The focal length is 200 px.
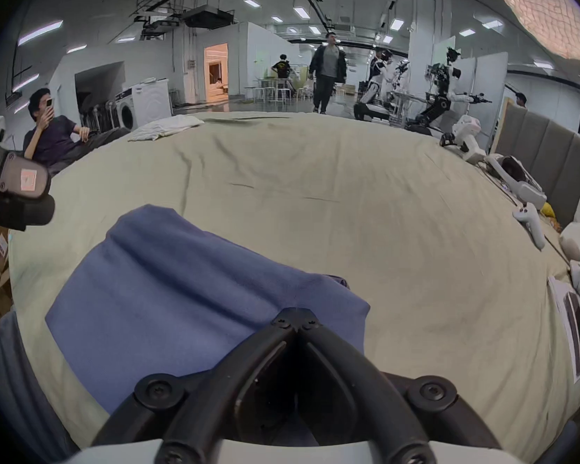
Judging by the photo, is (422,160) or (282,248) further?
(422,160)

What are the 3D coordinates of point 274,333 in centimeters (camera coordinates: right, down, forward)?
(-0.7, 4.5, 8.0)

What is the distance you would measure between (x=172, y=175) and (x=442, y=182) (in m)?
0.522

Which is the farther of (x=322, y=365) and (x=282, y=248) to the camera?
(x=282, y=248)

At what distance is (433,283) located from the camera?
0.498 ft

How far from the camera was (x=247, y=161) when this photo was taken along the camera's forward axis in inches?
13.09

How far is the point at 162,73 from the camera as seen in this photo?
427.2cm

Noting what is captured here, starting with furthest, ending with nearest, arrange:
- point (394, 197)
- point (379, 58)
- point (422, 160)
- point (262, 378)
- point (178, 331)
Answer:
point (379, 58)
point (422, 160)
point (394, 197)
point (178, 331)
point (262, 378)

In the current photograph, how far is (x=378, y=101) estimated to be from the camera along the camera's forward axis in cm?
318.2

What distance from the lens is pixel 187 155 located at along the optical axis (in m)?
0.365

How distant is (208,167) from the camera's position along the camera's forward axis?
1.036 ft

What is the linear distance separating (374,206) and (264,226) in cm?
14.4

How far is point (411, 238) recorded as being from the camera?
197 mm

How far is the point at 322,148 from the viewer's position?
396mm

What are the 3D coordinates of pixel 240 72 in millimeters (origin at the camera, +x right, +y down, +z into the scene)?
(-1709, -5228, 5020)

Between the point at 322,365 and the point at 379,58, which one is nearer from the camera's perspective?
the point at 322,365

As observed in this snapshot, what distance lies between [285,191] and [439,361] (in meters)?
0.250

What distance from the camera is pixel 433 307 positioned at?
0.438 feet

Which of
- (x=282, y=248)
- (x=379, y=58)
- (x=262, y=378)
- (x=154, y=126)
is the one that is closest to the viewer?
(x=262, y=378)

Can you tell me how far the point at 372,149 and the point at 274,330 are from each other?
18.57 inches

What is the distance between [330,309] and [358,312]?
0.79 inches

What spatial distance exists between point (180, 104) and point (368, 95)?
20.152 feet

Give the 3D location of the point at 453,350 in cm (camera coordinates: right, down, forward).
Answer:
(12.7, 9.6, 10.2)
